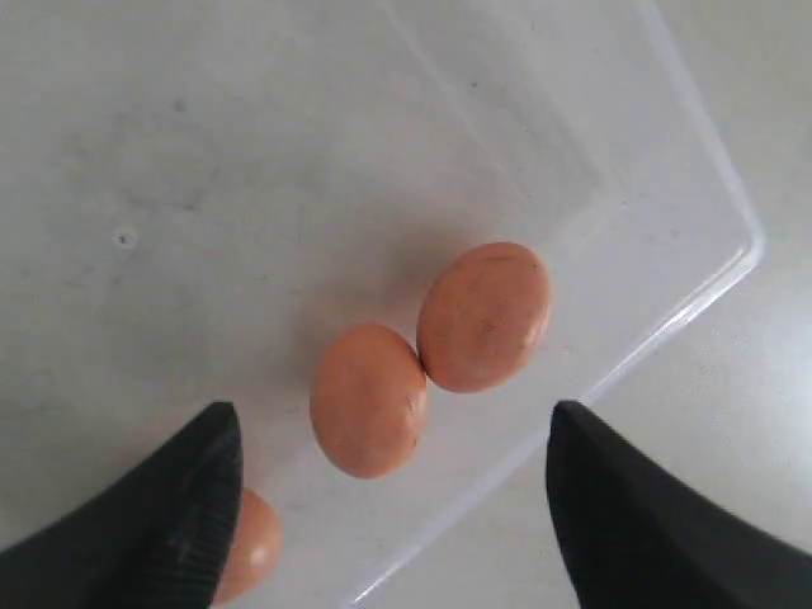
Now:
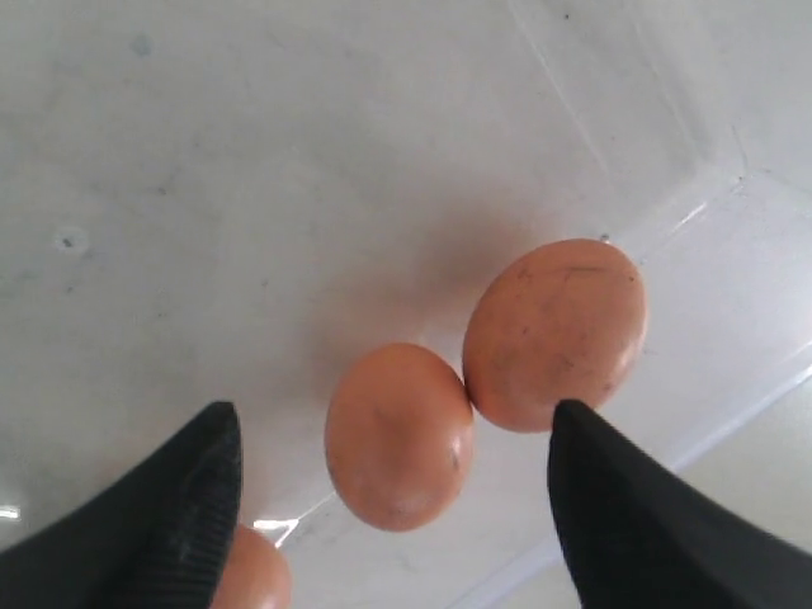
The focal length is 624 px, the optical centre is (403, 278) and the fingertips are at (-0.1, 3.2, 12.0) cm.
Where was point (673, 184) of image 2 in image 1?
[572, 207]
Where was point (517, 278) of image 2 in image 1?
[453, 270]
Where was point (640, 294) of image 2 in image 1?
[542, 277]
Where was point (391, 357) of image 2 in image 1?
[361, 335]
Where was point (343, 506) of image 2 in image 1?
[325, 460]
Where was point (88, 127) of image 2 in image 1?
[140, 160]
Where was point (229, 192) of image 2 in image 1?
[238, 209]
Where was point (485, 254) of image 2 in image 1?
[431, 257]
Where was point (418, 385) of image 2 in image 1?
[382, 357]
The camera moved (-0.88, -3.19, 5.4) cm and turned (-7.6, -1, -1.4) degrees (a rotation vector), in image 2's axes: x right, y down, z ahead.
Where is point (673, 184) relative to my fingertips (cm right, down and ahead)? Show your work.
In image 1: (572, 207)
Lens distortion: small
With the camera's turn undone = (572, 207) rotated by (7.6, 1, 1.4) degrees = (591, 125)
Disparity in x = 591 - 673 = -82 px
Pixels from centre = 591 - 403 = 188 px
Depth = (focal length * move right - pixels from centre * move ahead) / disparity = (624 * (-0.88) - 188 * 5.4) / (-82) = (-549.12 - 1015.2) / (-82) = -1564.32 / (-82) = 19.1 cm
Right of the camera = (x - centre x) * depth / focal length = (673 - 403) * 19.1 / 624 = 8.3 cm
Down from the camera = (y - centre y) * depth / focal length = (184 - 278) * 19.1 / 624 = -2.9 cm
Offset = (right, down, depth) - fingertips = (8.3, -2.9, 19.1) - (-0.1, 3.2, 12.0) = (8.4, -6.1, 7.1) cm
Between the fingers? no
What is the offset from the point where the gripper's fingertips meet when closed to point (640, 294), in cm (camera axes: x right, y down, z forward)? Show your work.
In image 1: (542, 277)
Lens distortion: small
With the camera's turn undone = (542, 277) rotated by (7.6, 1, 1.4) degrees = (556, 197)
Disparity in y = 197 - 294 = -97 px
Pixels from centre = 197 - 278 = -81 px
Depth = (focal length * move down - pixels from centre * move ahead) / disparity = (624 * (-3.19) - (-81) * 5.4) / (-97) = (-1990.56 - (-437.4)) / (-97) = -1553.16 / (-97) = 16.0 cm
Right of the camera = (x - centre x) * depth / focal length = (640 - 403) * 16.0 / 624 = 6.1 cm
Down from the camera = (y - centre y) * depth / focal length = (294 - 278) * 16.0 / 624 = 0.4 cm
Offset = (right, down, depth) - fingertips = (6.1, 0.4, 16.0) - (-0.1, 3.2, 12.0) = (6.2, -2.8, 4.0) cm
Between the fingers? no
